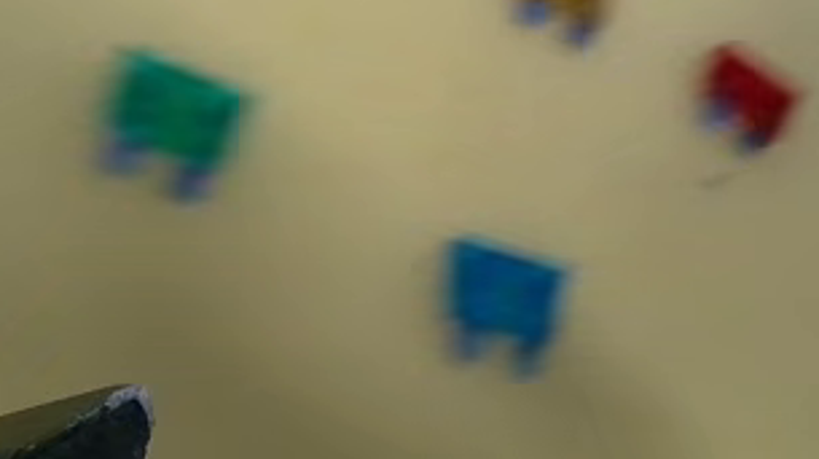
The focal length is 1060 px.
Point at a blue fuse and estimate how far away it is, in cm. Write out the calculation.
Position in the image: (503, 291)
Edges: (443, 293), (558, 322)
Apparent size = sqrt((558 - 443)**2 + (322 - 293)**2) = 119 px
Real size ~ 1.9 cm
Depth = focal length * real size / apparent size = 1060 * 1.9 / 119 = 16.9 cm
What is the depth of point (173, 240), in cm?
14.9
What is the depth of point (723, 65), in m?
0.202
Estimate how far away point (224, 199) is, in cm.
15.5
